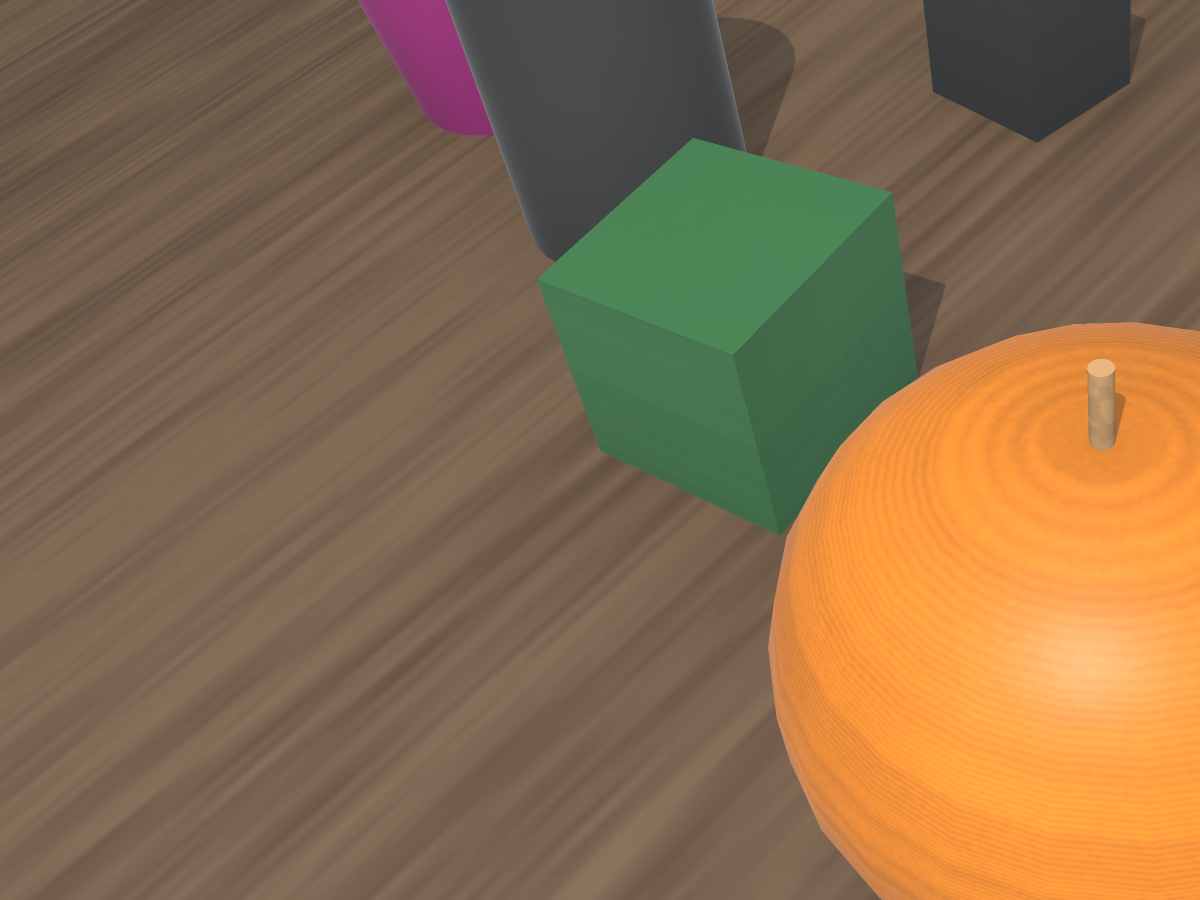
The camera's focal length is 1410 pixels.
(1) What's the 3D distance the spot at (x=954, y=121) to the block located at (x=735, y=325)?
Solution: approx 12.0 centimetres
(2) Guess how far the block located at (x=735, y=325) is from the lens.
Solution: Roughly 21.4 centimetres.
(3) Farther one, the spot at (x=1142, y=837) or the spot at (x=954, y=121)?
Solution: The spot at (x=954, y=121) is further away.
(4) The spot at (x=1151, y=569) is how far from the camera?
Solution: About 13.2 centimetres from the camera.
